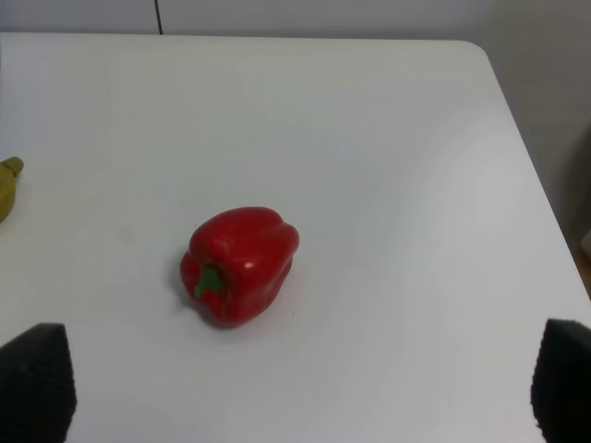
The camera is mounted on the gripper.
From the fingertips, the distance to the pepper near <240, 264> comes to 255 mm.
